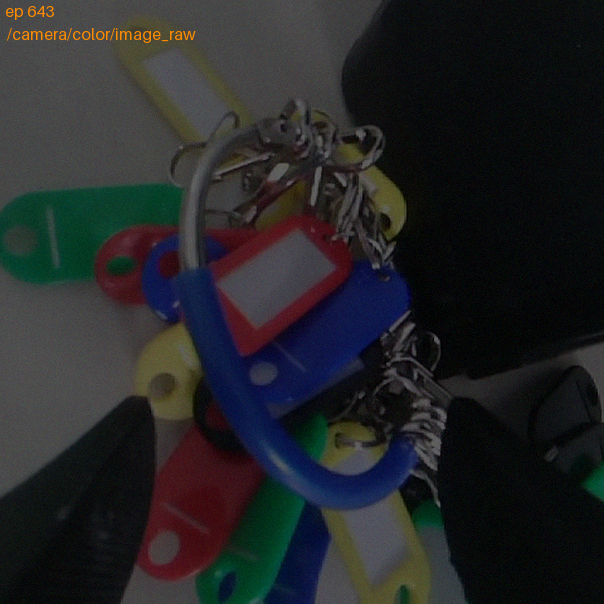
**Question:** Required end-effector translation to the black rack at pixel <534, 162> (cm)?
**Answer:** 5.3 centimeters to the right, 4.7 centimeters up, 3.9 centimeters forward

